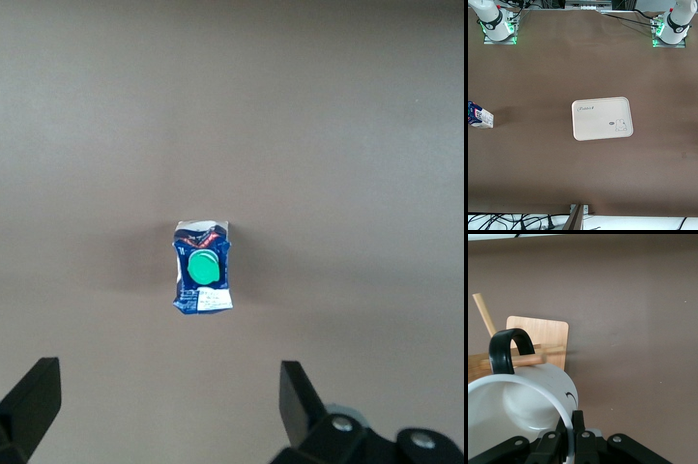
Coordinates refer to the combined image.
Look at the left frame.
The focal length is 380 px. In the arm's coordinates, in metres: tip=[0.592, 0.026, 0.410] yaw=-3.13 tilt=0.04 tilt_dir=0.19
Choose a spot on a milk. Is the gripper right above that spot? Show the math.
Milk: at (203, 267)
Spot straight below the gripper: (194, 263)
Offset right in the picture ≈ 0.009 m
Offset up in the picture ≈ -0.004 m
Picture right, in the arm's axes = (cos(yaw), sin(yaw)) = (cos(-3.13), sin(-3.13)) = (-1.000, -0.012)
Picture up, in the arm's axes = (-sin(yaw), cos(yaw)) = (0.012, -1.000)
Move = offset right × picture right + offset up × picture up = 0.009 × (-1.000, -0.012) + (-0.004) × (0.012, -1.000) = (-0.009, 0.004) m
Target = tip + move = (0.592, 0.026) + (-0.009, 0.004) = (0.583, 0.030) m
Length of the move = √((-0.009)² + 0.004²) = 0.010 m
Lined up (within 0.02 m)? 0.010 < 0.02, so yes
